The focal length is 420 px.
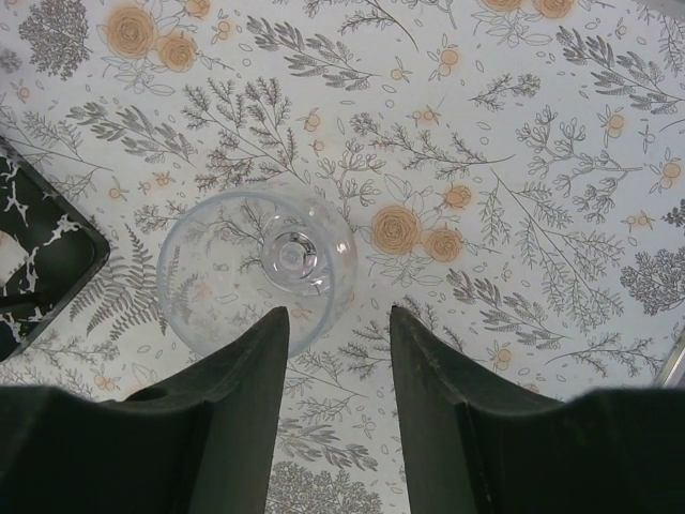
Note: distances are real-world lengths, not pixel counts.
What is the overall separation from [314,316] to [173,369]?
129 millimetres

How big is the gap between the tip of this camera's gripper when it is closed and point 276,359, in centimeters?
3.5

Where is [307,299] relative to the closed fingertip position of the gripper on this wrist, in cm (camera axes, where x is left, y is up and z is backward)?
(2.7, -1.1, -19.4)

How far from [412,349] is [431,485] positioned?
0.110ft

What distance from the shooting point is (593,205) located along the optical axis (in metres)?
0.329

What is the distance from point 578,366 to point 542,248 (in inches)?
4.04

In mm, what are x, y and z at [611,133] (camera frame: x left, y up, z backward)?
(-209, 100, -323)

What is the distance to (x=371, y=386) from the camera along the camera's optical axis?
35.0 centimetres

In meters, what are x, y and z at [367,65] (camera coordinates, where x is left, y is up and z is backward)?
(-0.019, 0.152, -0.325)

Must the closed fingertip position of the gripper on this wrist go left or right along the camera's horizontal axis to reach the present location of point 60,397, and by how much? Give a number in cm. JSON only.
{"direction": "left", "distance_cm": 2.2}

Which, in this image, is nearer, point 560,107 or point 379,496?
point 560,107

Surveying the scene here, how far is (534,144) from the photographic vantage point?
1.069ft

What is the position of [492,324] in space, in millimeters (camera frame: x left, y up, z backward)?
(-122, -51, -341)

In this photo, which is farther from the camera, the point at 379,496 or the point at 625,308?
the point at 379,496

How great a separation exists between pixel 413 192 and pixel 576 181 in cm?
12.8

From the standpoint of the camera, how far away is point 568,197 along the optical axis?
329 mm

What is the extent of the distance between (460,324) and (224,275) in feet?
0.647

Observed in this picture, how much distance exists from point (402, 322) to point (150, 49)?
32.3 centimetres

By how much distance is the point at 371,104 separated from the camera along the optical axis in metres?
0.327

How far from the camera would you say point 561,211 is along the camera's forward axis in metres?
0.330

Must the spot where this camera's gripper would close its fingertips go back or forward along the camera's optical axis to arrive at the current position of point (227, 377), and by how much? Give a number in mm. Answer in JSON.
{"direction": "back", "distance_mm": 66}

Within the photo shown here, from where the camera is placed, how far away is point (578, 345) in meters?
0.340

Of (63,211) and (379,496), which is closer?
(63,211)

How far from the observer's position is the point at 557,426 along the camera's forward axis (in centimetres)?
3.9

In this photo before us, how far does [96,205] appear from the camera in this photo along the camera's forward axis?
0.343 metres
